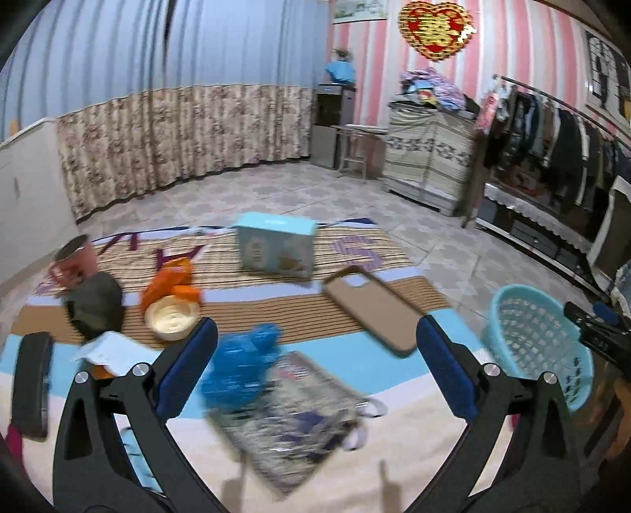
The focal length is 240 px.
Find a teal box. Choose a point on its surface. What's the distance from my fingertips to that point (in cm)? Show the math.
Where the fingertips would meet: pixel (314, 314), depth ≈ 13.1 cm
Teal box: pixel (276, 247), depth ≈ 32.3 cm
Ahead = object depth − fingertip depth = 32.3 − 13.1 = 19.2 cm
Right of the fingertips ≈ -5.1 cm
Down from the fingertips ≈ -4.0 cm
Straight-line distance = √(ahead² + right² + down²) = √(19.2² + (-5.1)² + (-4.0)²) = 20.3 cm
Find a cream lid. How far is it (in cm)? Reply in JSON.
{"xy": [172, 318], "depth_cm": 24.6}
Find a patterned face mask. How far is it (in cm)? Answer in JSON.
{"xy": [292, 418], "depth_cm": 16.9}
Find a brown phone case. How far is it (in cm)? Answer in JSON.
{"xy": [375, 312], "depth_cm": 28.8}
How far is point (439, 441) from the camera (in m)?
0.148
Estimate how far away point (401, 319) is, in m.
0.278
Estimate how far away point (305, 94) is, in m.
2.532
